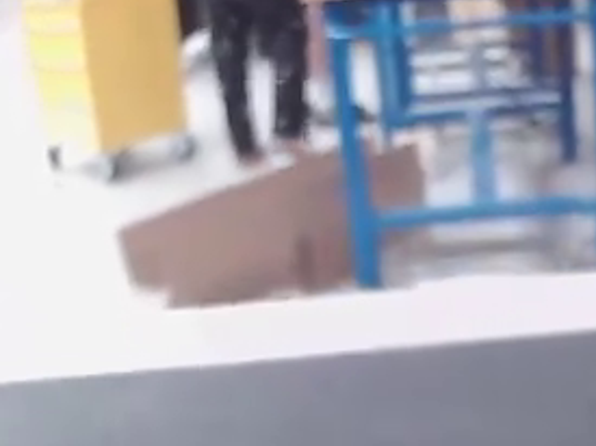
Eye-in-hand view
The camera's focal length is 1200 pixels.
the point at (159,76) camera depth: 5.138m
depth of the point at (5,353): 1.137m
the point at (50,377)–the point at (159,76) distance: 4.179m
extra camera distance the point at (271,213) compared to the point at (438,362): 2.336m
direct distance the point at (419,317)–the point at (100,128): 4.033m
the point at (50,377) depth (from camera): 1.052m
